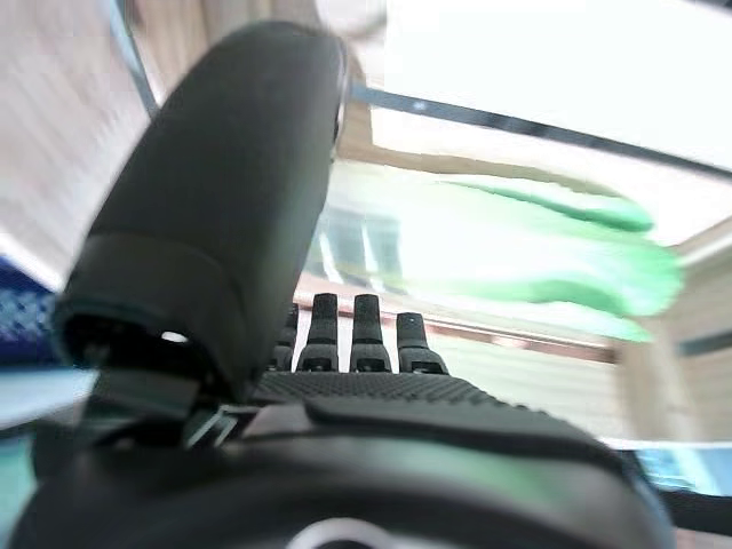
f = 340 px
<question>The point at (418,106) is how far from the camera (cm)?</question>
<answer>18.1 centimeters</answer>
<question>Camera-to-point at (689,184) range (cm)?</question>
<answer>20.6 centimeters</answer>
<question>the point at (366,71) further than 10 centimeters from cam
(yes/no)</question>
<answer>yes</answer>
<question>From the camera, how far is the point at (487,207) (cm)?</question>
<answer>18.5 centimeters</answer>
